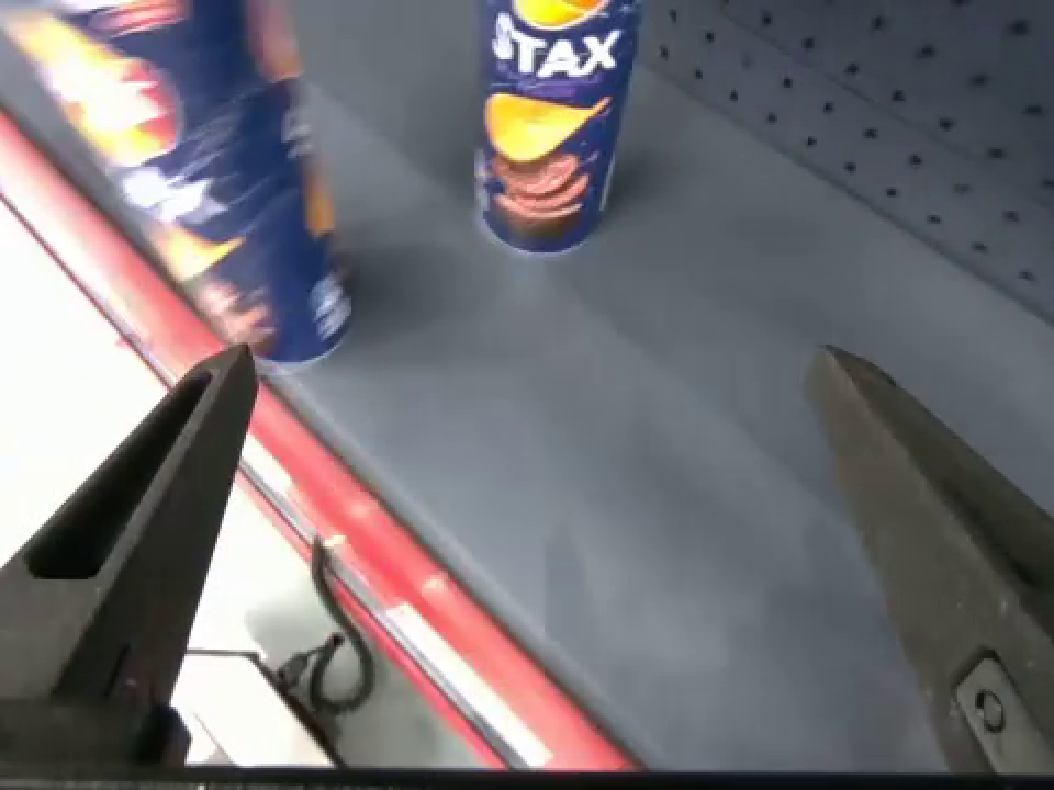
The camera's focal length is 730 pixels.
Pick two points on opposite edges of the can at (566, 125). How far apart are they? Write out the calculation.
Physical size ≈ 5.5 cm
Edge pixels: (485, 123), (619, 127)
Size in the image = √((619 - 485)² + (127 - 123)²) = 134 px
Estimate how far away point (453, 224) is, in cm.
38.5
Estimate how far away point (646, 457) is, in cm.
32.4
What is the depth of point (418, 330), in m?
0.355
